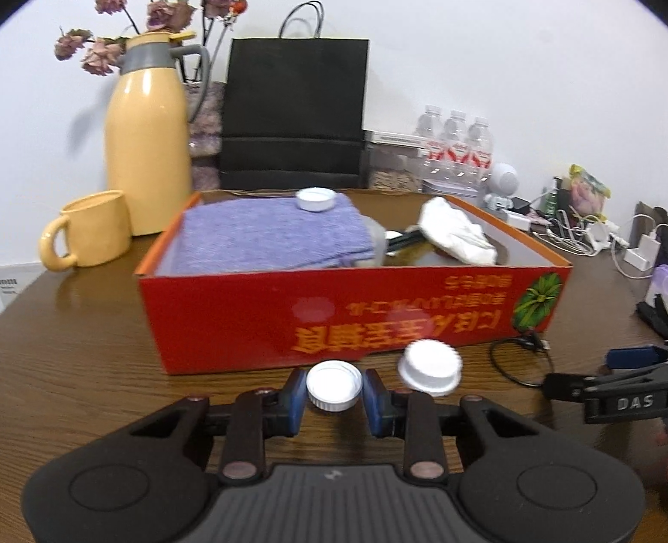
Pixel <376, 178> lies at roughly 57.0 cm from the camera.
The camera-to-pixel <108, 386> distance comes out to 16.1 cm.
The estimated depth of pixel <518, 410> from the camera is 17.0 cm.
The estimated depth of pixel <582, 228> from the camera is 63.9 cm.
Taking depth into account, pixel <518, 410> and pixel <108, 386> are 27.4 cm apart.
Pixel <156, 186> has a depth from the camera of 39.0 cm.
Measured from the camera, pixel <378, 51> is 56.3 cm away.
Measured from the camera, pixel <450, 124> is 62.7 cm away.
